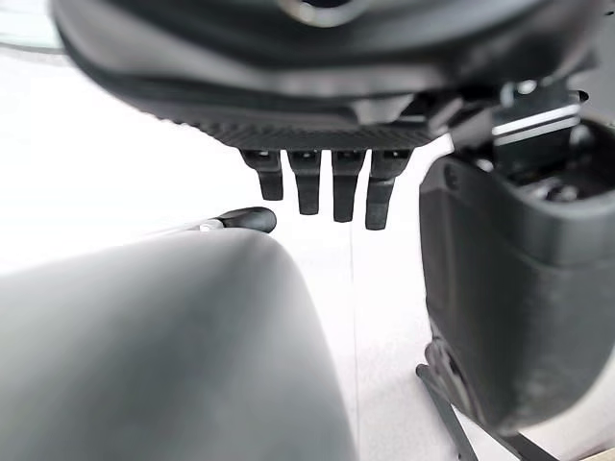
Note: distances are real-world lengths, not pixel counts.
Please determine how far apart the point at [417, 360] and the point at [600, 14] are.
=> About 683 mm.
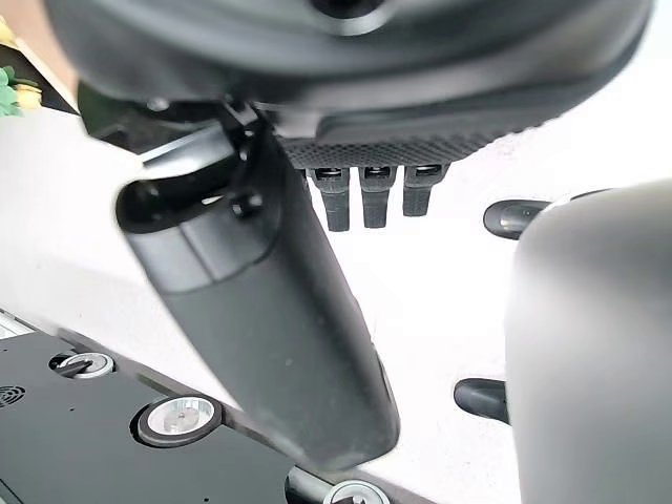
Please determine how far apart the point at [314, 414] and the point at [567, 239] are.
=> About 88 mm.
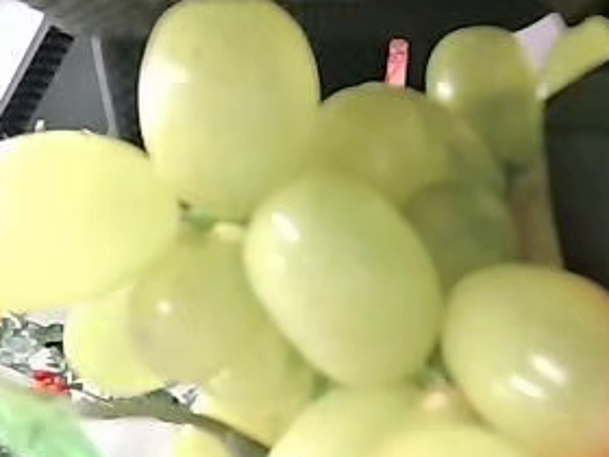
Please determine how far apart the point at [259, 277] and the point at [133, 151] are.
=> About 22 mm.
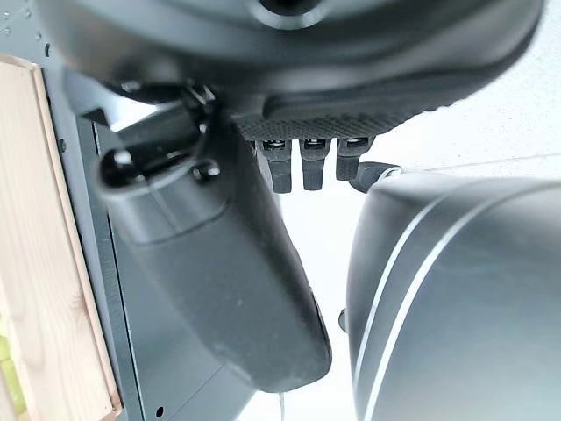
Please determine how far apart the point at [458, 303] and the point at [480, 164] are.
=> About 517 mm.
